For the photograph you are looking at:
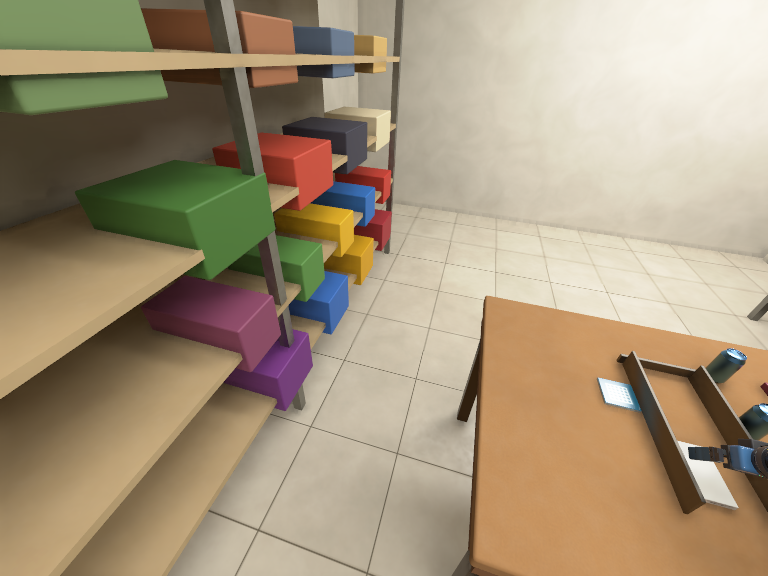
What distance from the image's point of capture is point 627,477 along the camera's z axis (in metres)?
0.808

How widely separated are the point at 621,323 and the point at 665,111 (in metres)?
3.190

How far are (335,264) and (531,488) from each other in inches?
72.98

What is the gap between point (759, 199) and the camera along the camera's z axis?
330.6 centimetres

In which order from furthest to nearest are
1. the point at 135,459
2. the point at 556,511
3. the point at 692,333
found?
1. the point at 692,333
2. the point at 135,459
3. the point at 556,511

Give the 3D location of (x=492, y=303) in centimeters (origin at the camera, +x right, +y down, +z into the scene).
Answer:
(46.5, 6.6, 135.9)

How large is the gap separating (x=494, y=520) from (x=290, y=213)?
170.4 centimetres

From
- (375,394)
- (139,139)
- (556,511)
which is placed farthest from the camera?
(375,394)

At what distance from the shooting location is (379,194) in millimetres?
2517

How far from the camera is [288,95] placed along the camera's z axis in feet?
6.918

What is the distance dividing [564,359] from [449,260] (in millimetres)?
2219

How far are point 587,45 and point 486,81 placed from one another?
0.923 metres

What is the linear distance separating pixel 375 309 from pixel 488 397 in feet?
5.495

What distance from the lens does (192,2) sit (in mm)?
1340

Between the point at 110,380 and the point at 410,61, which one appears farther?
the point at 410,61

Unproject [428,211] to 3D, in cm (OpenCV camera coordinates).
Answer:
(60.0, -103.2, 427.6)

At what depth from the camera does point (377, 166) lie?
13.865 ft

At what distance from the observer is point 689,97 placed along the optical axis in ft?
9.904

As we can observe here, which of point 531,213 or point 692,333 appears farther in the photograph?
point 531,213

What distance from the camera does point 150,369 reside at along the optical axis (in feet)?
3.545

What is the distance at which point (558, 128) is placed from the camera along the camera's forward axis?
11.287ft

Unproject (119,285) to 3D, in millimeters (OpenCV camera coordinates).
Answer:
(-614, -6, 736)
